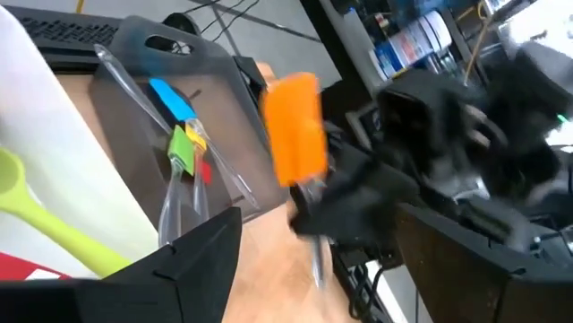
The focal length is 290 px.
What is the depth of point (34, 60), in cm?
16.3
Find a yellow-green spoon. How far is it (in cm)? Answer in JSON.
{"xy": [46, 216], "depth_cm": 15.6}
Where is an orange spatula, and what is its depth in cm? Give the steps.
Location: (295, 126)
Edges: (270, 143), (325, 135)
Size in the image = √((325 − 270)² + (143 − 135)²) = 56 px
True size ≈ 3.2 cm
Distance = focal length × true size ÷ size in the image = 290 × 3.2 ÷ 56 = 16.6 cm
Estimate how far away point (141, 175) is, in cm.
24.2
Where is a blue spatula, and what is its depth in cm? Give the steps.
Location: (172, 97)
Edges: (152, 78), (250, 188)
Size in the image = √((250 − 152)² + (188 − 78)²) = 147 px
True size ≈ 16.2 cm
Distance = focal length × true size ÷ size in the image = 290 × 16.2 ÷ 147 = 32.0 cm
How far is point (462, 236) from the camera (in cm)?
7.6
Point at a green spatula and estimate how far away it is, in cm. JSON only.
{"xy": [183, 149], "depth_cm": 27.5}
